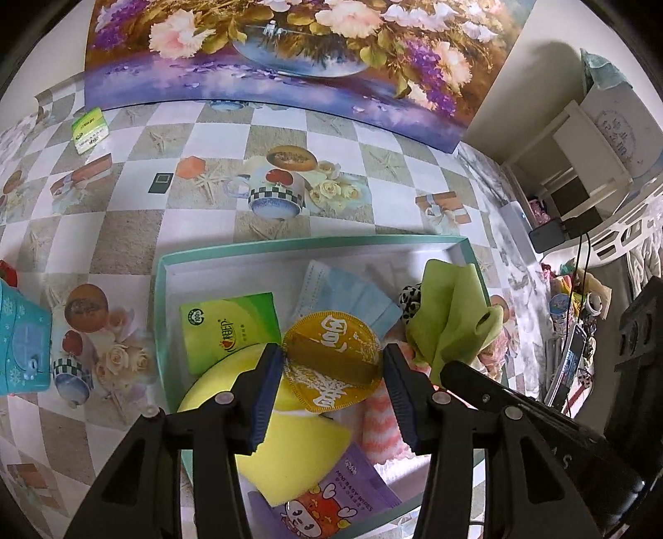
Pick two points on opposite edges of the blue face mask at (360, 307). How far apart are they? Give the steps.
Actual size ~ 7.3 cm
Opposite edges: (302, 290), (398, 319)
Size in pixels = sqrt((398 - 302)**2 + (319 - 290)**2) = 100 px
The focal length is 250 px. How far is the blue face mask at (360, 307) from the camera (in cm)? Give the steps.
Depth = focal length * actual size / size in pixels = 250 * 7.3 / 100 = 18.2 cm
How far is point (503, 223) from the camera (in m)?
0.354
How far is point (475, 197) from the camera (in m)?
0.333
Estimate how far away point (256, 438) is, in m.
0.067
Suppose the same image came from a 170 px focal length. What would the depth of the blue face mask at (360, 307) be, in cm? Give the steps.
Depth = focal length * actual size / size in pixels = 170 * 7.3 / 100 = 12.4 cm
